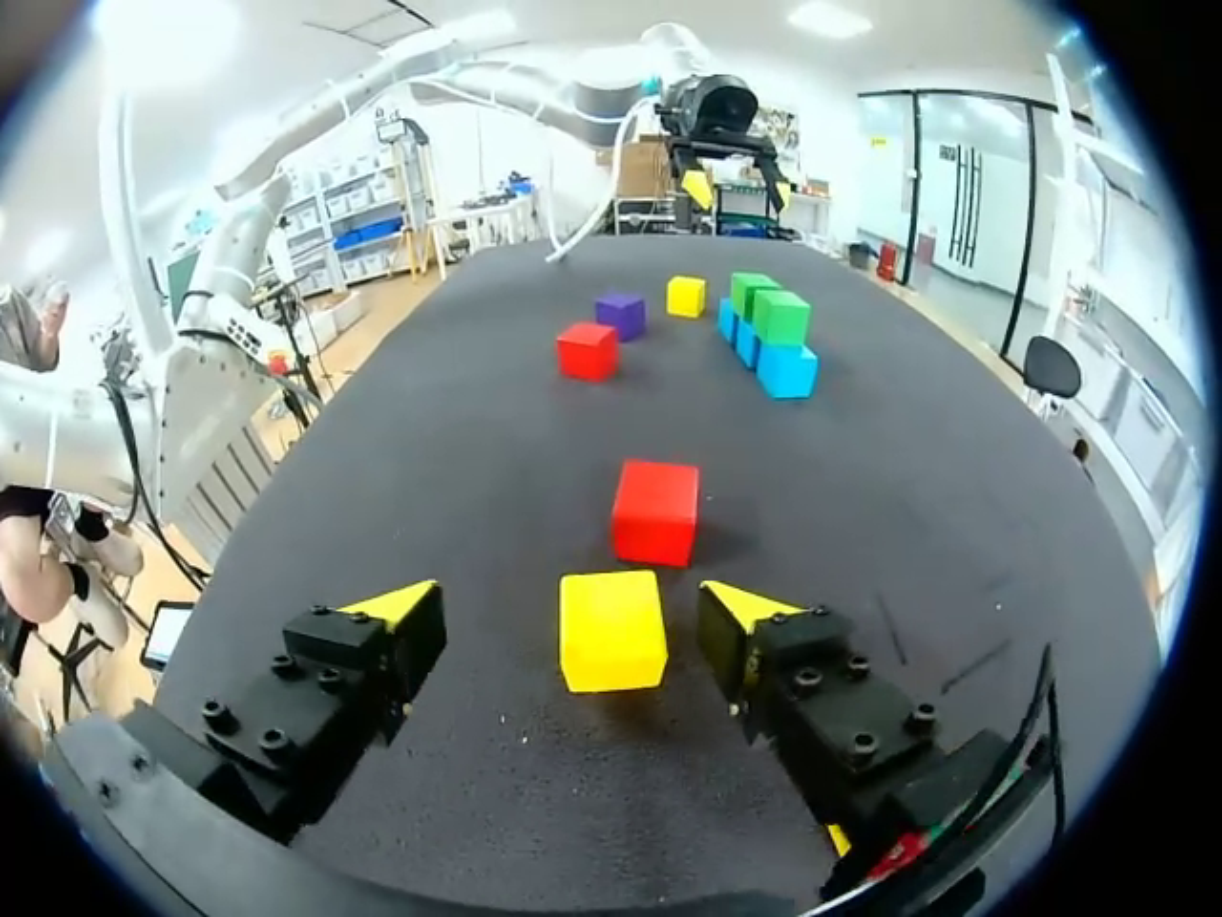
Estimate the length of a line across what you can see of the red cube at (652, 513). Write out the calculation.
Real size ≈ 3.0 cm
Edges: (614, 509), (698, 518)
Size in the image = √((698 − 614)² + (518 − 509)²) = 84 px
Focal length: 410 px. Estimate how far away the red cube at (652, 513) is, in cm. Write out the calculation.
Distance = focal length × real size ÷ size in the image = 410 × 3.0 ÷ 84 = 14.6 cm
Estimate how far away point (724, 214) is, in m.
3.552
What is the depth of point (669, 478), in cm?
15.2
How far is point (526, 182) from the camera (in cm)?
302.6
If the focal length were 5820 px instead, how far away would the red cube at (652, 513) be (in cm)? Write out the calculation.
Distance = focal length × real size ÷ size in the image = 5820 × 3.0 ÷ 84 = 207.9 cm
